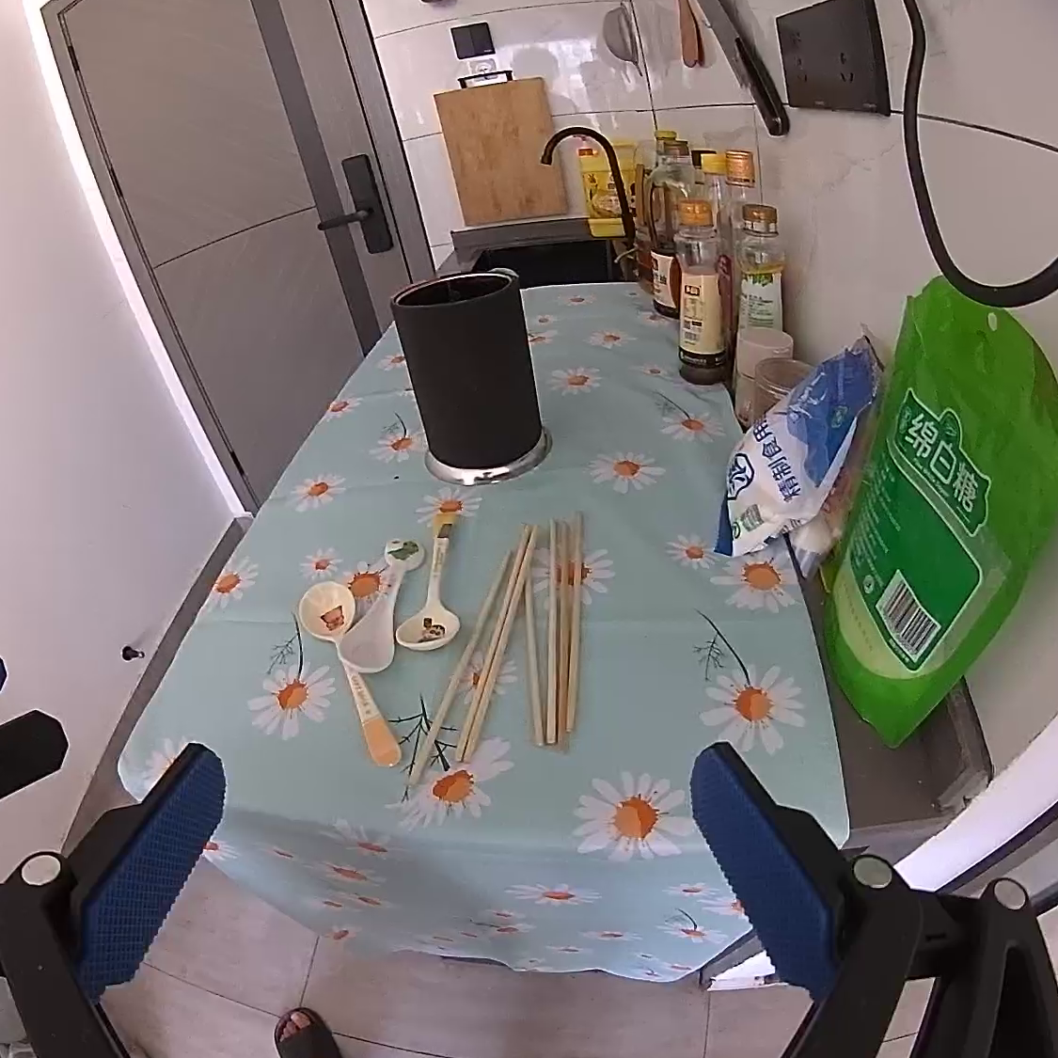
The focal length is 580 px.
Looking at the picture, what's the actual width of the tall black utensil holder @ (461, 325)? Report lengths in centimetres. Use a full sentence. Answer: A gripper closing on the tall black utensil holder @ (461, 325) needs an opening of about 10.1 centimetres.
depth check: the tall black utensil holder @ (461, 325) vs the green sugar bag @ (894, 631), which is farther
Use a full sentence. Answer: Between the tall black utensil holder @ (461, 325) and the green sugar bag @ (894, 631), the object deeper in the scene is the tall black utensil holder.
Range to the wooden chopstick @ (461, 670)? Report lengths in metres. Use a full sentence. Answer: Measured from the camera, the wooden chopstick @ (461, 670) is 0.360 metres away.
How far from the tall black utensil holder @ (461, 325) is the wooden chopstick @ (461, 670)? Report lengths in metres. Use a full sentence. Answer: Measured point to point, the wooden chopstick @ (461, 670) and the tall black utensil holder @ (461, 325) are 0.255 metres apart.
